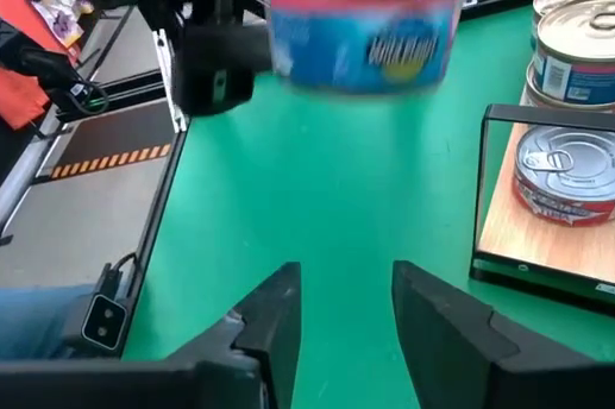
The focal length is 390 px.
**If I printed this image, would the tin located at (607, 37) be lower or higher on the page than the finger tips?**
higher

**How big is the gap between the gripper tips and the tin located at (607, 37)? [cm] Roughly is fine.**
30 cm

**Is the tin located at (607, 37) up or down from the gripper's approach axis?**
up

